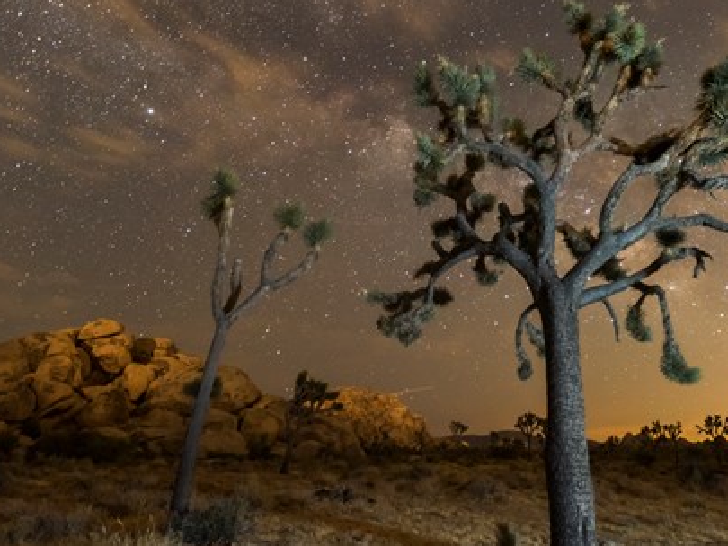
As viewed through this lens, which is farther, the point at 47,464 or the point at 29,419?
the point at 29,419

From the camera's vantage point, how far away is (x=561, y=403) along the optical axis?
756 centimetres

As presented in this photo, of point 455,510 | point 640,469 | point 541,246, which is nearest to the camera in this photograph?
point 541,246

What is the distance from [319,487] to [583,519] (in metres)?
11.5

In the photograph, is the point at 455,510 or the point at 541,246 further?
the point at 455,510

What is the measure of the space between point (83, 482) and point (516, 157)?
15.3m

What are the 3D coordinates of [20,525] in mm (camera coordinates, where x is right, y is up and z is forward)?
(-4333, -3214, 9113)

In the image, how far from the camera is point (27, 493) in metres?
15.5

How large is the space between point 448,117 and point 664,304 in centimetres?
421

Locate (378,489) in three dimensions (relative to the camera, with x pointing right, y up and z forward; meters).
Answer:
(0.45, -5.61, 17.16)

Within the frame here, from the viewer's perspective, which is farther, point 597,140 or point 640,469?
point 640,469

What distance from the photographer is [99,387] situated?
39.8m

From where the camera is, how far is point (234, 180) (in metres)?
13.2

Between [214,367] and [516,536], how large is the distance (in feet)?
19.3

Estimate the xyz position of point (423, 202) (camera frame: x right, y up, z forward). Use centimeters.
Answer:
(99, 117, 1038)

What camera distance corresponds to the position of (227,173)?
13.2 meters

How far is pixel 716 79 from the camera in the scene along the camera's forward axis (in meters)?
8.12

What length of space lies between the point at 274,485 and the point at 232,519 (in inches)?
419

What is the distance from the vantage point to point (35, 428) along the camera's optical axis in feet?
115

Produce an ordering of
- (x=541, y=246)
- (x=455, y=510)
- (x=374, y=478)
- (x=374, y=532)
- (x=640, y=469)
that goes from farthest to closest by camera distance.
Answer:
(x=640, y=469) → (x=374, y=478) → (x=455, y=510) → (x=374, y=532) → (x=541, y=246)

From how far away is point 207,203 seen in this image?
13.2m

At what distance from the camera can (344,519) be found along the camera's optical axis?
11.7 meters

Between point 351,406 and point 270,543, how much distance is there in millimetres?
50196
